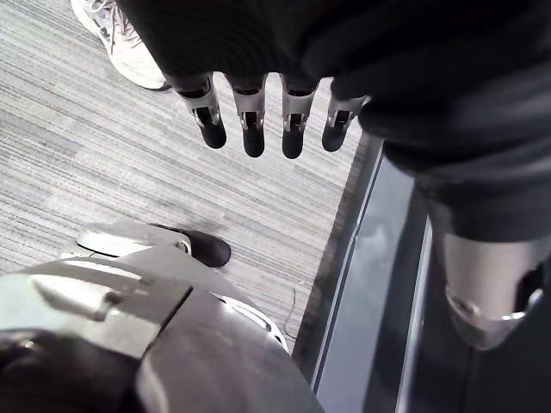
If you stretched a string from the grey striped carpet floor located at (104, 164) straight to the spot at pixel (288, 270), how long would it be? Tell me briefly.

0.447 meters

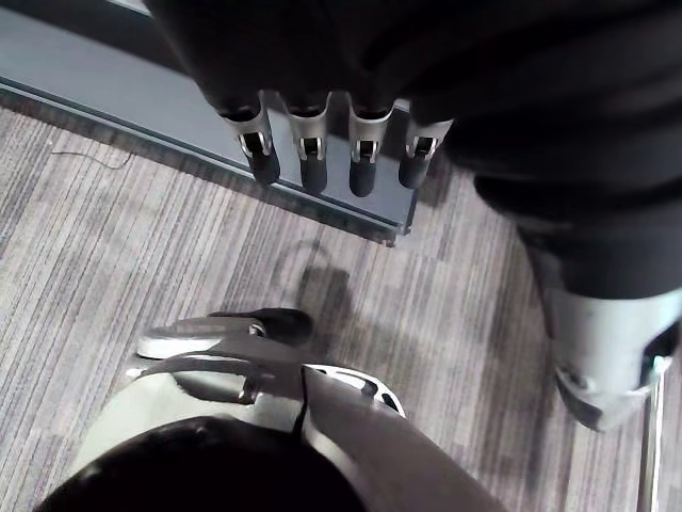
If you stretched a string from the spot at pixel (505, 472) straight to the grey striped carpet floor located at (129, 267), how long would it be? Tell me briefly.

0.779 meters

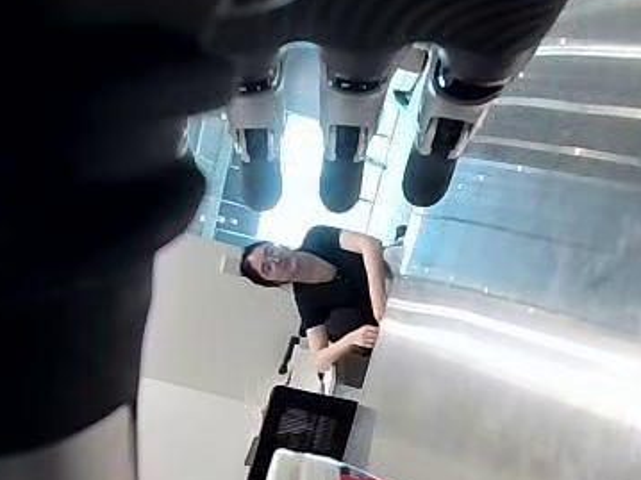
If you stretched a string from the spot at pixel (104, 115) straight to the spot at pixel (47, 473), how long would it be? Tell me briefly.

0.042 meters

